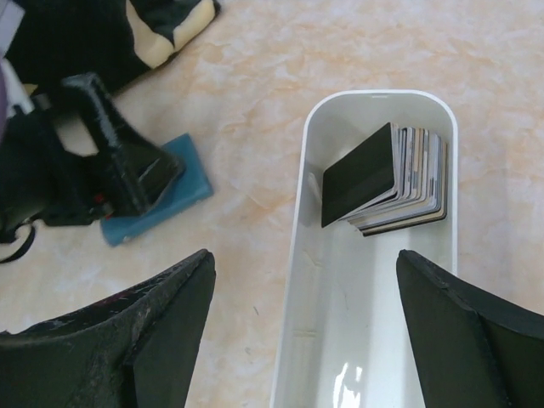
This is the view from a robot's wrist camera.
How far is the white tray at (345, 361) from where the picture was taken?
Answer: 0.277 m
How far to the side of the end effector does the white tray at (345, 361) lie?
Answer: 0.025 m to the right
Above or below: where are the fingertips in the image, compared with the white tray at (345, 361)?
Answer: above
